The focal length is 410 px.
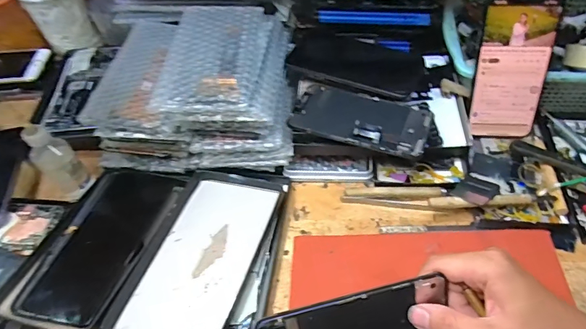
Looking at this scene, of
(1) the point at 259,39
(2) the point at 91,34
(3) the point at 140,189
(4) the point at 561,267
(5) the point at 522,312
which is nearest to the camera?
(5) the point at 522,312

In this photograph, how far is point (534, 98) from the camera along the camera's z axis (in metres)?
0.43

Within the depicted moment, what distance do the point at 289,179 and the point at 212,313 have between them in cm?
16.5

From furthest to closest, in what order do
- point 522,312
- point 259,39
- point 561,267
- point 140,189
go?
point 140,189 → point 259,39 → point 561,267 → point 522,312

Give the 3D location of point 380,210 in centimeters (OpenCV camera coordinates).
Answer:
(9.4, 5.0, 43.3)

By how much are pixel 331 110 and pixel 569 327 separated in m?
0.29

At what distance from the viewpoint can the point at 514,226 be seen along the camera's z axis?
387 mm

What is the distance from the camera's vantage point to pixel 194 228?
1.379 feet

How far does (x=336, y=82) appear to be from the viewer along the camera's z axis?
1.538 ft

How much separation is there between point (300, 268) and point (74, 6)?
0.47 metres

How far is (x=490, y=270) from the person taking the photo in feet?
0.92

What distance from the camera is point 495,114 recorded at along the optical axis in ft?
1.49

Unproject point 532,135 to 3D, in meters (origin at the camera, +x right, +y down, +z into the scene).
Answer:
(0.280, -0.034, 0.454)

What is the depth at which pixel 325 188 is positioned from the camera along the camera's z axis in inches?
18.12

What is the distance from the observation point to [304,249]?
407 millimetres

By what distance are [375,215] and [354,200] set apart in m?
0.03

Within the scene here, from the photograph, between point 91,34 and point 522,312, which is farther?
point 91,34

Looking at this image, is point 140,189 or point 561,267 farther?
point 140,189

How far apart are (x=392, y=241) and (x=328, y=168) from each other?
0.11 m

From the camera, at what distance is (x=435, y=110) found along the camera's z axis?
483 millimetres

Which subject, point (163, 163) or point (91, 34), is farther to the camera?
point (91, 34)

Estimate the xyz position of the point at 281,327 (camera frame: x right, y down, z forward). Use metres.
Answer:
(-0.007, 0.117, 0.296)

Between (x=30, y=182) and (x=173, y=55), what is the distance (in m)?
0.22
